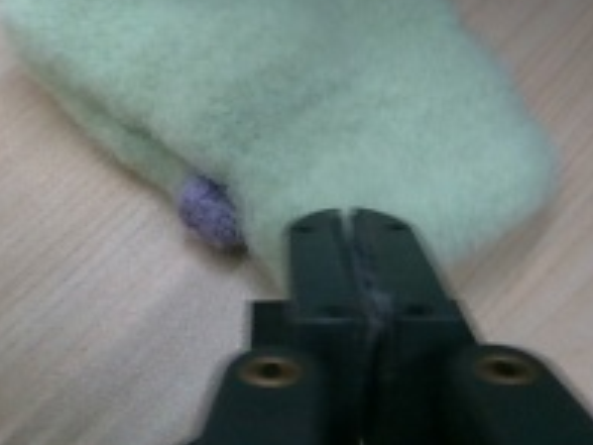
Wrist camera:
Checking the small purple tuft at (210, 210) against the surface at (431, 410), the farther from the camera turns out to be the small purple tuft at (210, 210).
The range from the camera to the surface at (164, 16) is 109 mm.
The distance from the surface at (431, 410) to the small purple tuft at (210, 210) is 55 mm.
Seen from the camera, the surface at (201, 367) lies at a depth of 116 mm.
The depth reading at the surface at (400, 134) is 109 mm.
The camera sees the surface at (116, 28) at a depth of 108 mm.
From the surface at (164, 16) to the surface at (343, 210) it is 45 mm.
